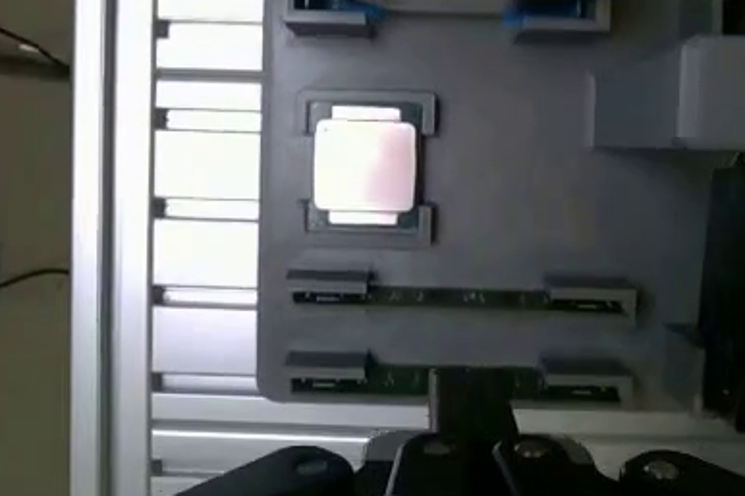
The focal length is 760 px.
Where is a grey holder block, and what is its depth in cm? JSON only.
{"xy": [715, 91], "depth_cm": 18.9}
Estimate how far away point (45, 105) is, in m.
1.190
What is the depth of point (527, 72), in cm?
32.5
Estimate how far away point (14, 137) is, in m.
1.194
